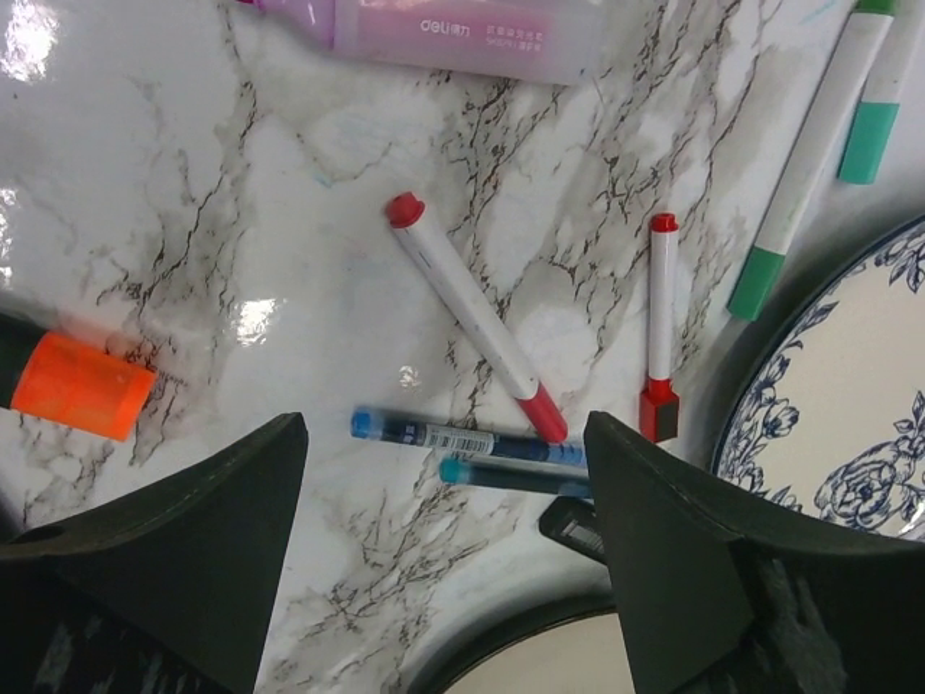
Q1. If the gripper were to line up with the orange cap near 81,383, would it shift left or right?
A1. left

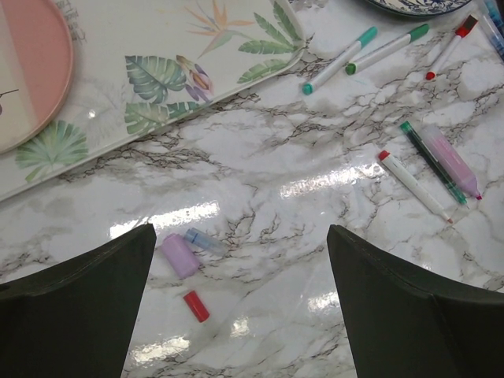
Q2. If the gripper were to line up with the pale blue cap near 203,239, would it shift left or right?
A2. left

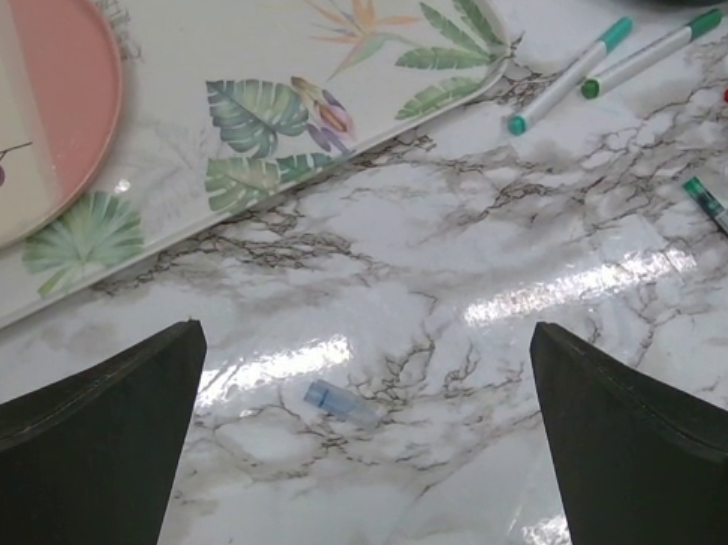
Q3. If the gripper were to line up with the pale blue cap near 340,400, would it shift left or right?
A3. left

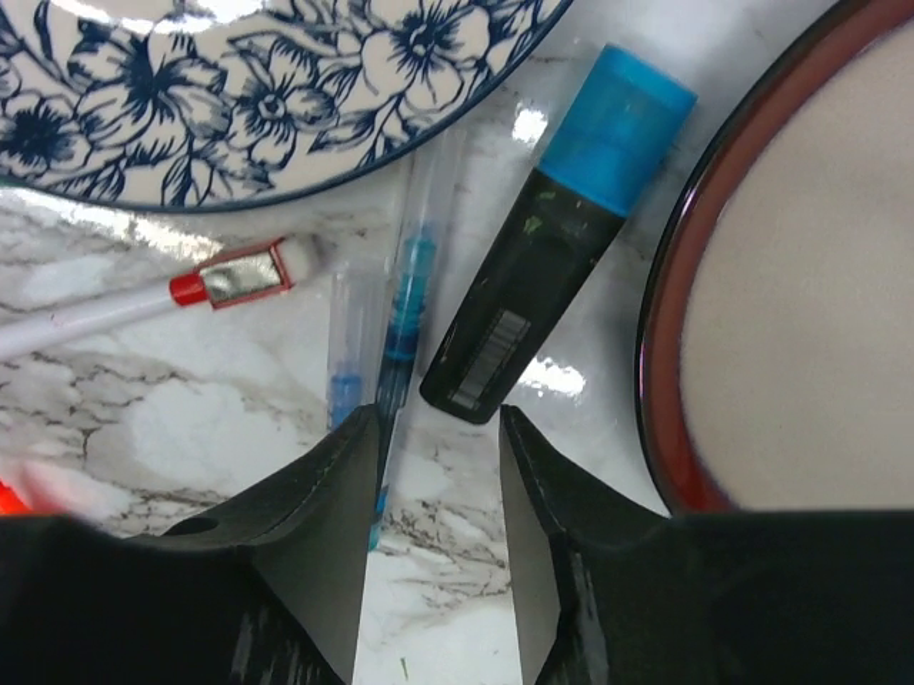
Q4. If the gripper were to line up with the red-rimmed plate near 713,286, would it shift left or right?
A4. right

